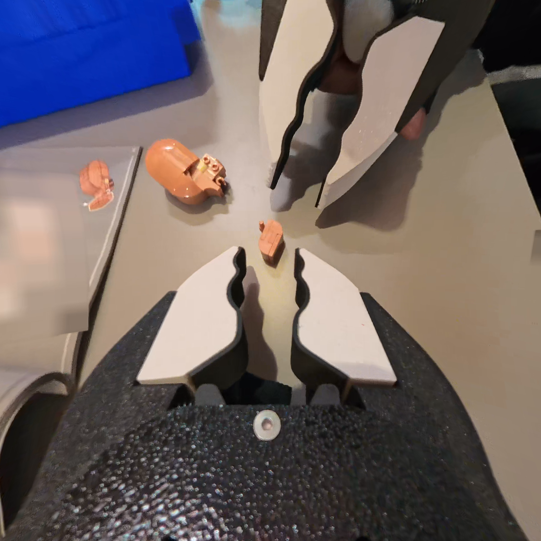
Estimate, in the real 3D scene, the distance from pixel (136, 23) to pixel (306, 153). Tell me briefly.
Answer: 167mm or so.
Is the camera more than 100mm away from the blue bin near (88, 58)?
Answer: Yes.
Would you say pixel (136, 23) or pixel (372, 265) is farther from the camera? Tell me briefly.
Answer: Probably pixel (136, 23).
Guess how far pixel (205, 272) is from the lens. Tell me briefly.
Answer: It's roughly 104mm from the lens.
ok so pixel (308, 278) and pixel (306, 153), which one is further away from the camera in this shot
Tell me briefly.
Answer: Pixel (306, 153) is farther.
